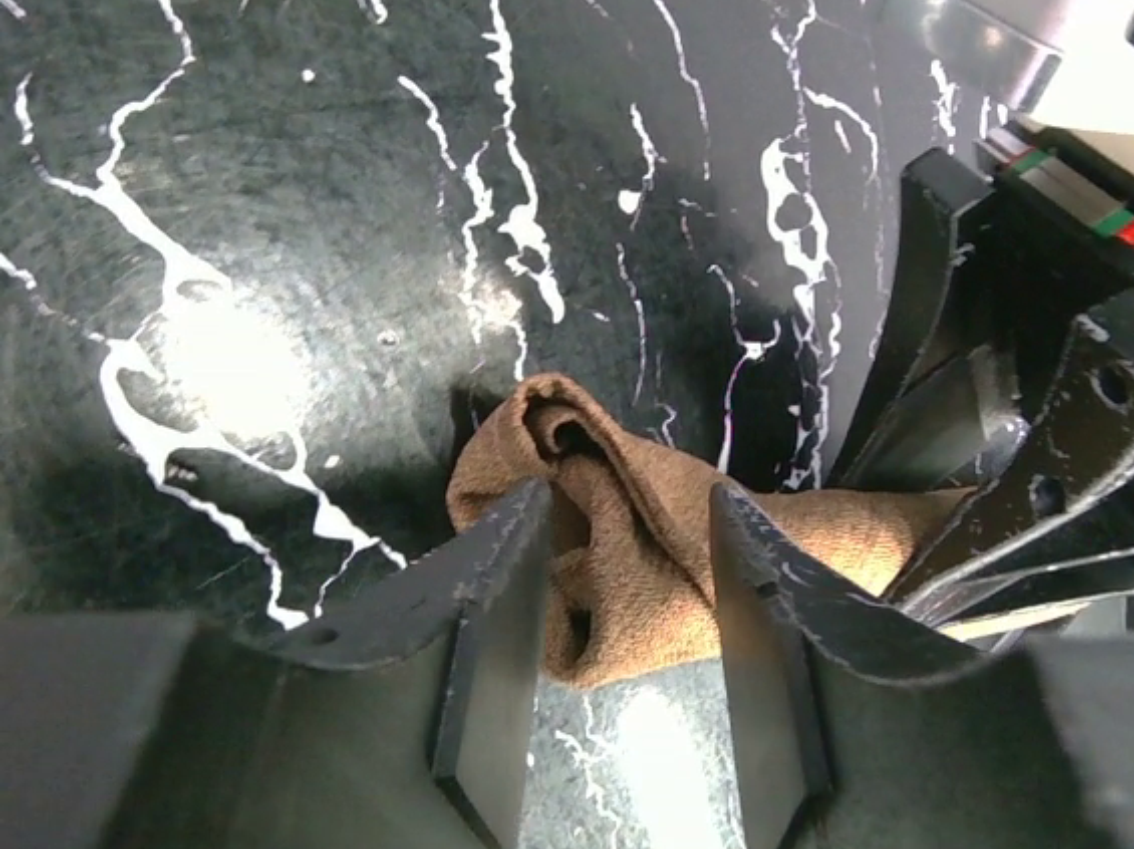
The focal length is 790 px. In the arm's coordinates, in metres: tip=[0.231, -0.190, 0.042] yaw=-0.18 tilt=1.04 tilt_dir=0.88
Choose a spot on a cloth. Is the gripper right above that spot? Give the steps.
Cloth: at (631, 605)
Going straight down, the gripper lands at: (592, 494)
Offset right in the image ≈ 0.003 m
Offset up in the image ≈ -0.021 m
Image right, in the arm's axes = (cos(yaw), sin(yaw)) = (cos(-0.18), sin(-0.18)) = (0.984, -0.179)
Image up, in the arm's axes = (-sin(yaw), cos(yaw)) = (0.179, 0.984)
Move = offset right × image right + offset up × image up = 0.003 × (0.984, -0.179) + (-0.021) × (0.179, 0.984) = (-0.001, -0.021) m
Goal = tip + move = (0.231, -0.190) + (-0.001, -0.021) = (0.230, -0.211) m
Distance to move = √((-0.001)² + (-0.021)²) = 0.021 m
Lined up (within 0.02 m)? 0.021 ≥ 0.02, so no
